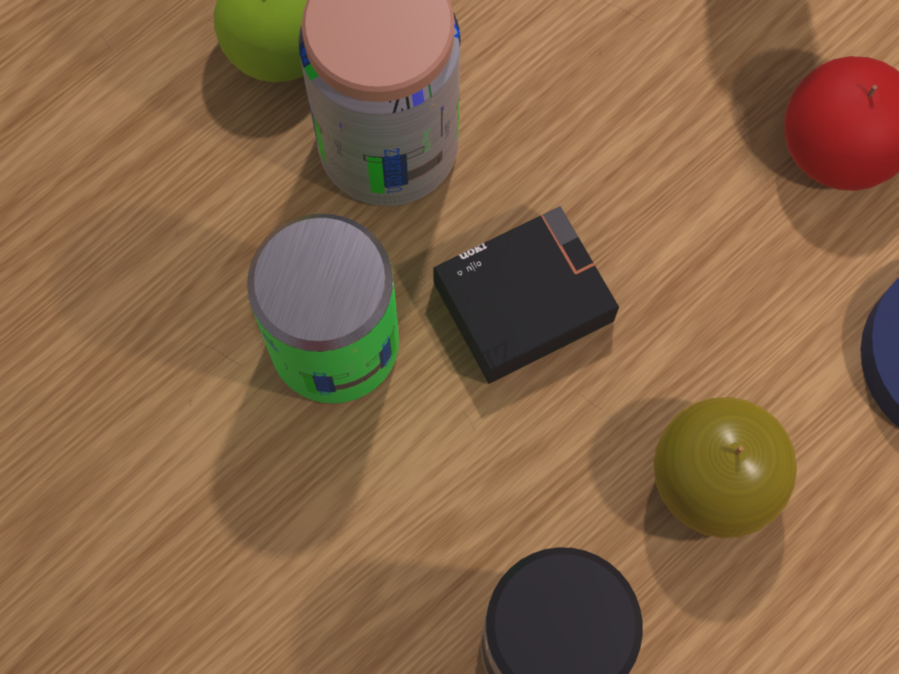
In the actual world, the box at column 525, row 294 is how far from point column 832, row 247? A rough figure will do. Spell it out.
Nineteen centimetres

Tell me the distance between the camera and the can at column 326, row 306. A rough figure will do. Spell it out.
Seventy-three centimetres

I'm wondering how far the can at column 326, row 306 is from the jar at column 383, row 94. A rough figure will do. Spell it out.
Eleven centimetres

